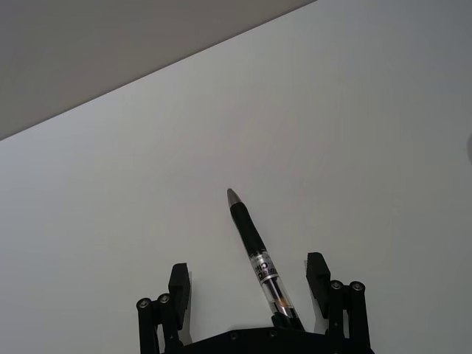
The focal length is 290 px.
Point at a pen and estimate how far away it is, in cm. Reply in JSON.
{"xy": [284, 318], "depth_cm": 17.3}
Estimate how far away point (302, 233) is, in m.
0.205
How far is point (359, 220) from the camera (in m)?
0.209
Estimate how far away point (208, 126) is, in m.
0.262
